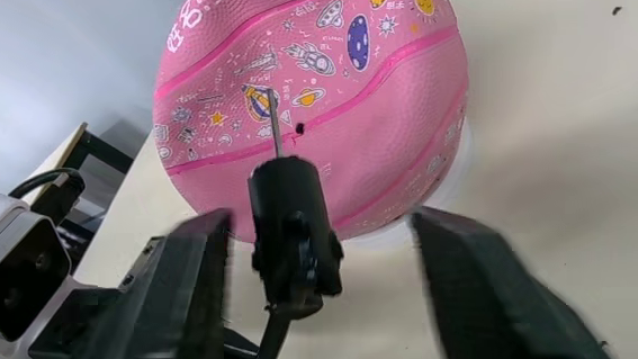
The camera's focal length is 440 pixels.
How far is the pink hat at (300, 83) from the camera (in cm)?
22.1
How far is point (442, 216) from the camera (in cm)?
8.8
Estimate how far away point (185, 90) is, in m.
0.237
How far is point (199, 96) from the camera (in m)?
0.240
